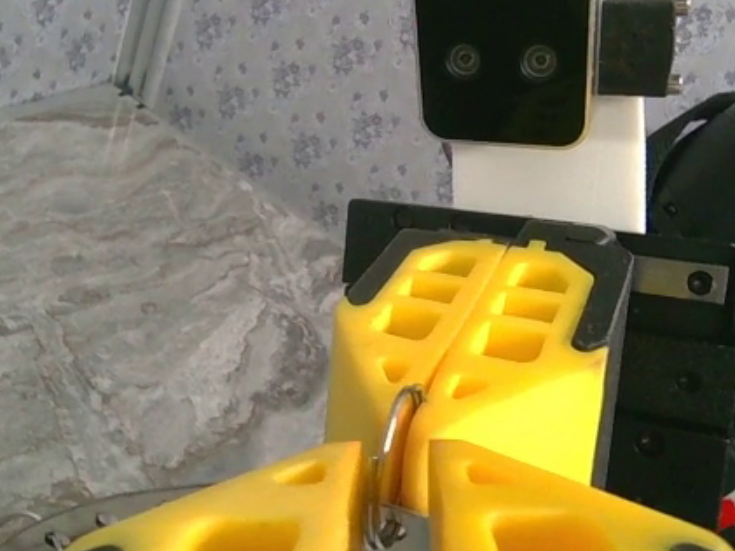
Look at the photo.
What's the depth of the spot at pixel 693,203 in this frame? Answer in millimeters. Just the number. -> 220
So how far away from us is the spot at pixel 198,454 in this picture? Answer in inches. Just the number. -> 19.5
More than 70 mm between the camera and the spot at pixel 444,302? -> Yep.
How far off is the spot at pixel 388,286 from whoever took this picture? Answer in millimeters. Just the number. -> 136
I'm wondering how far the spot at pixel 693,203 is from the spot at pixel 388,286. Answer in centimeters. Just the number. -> 13.5
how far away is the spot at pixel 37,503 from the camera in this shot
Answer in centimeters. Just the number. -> 42.7
